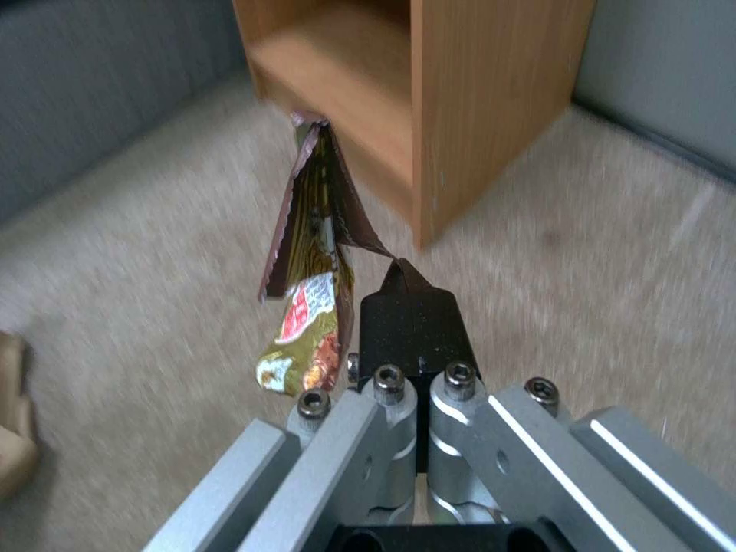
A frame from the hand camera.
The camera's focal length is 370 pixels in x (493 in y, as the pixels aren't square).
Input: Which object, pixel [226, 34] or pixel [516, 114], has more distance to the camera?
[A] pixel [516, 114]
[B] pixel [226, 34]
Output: B
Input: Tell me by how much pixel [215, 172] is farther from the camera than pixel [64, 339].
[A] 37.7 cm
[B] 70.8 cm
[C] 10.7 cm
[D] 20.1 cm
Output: C
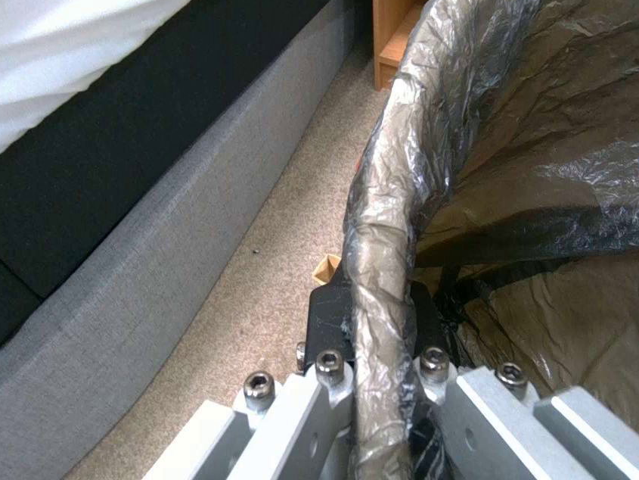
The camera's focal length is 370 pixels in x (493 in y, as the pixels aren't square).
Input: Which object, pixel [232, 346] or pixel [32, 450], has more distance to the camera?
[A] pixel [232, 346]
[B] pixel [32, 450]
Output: A
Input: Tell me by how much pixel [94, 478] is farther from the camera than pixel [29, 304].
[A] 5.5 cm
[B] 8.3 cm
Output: B
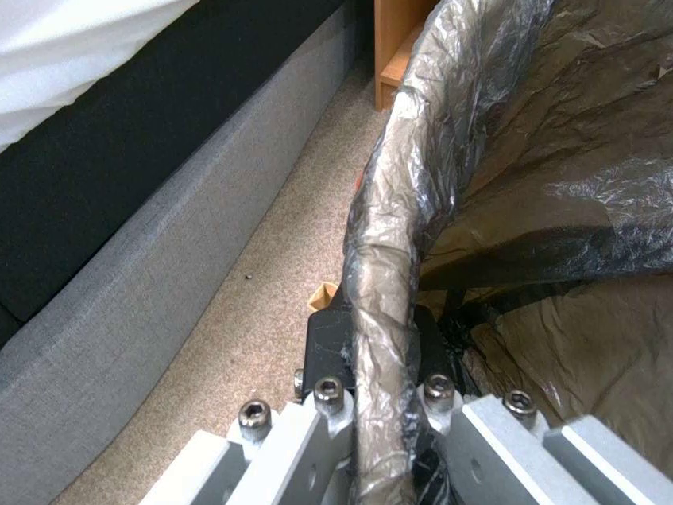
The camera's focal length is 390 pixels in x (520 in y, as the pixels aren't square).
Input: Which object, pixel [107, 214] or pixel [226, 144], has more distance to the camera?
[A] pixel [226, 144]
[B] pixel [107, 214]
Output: A
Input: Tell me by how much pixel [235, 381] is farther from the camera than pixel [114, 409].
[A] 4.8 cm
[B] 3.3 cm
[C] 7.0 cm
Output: C
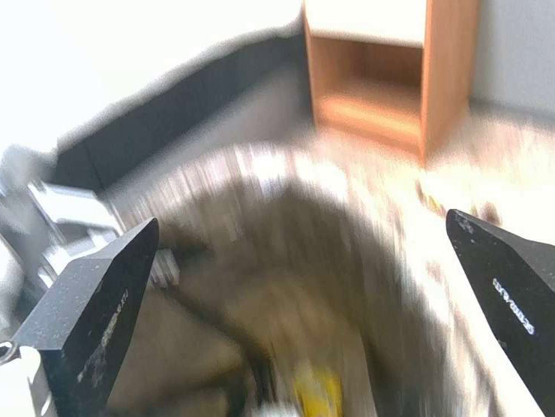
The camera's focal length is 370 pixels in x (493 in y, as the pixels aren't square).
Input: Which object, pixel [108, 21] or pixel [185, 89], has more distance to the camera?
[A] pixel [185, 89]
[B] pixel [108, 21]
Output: A
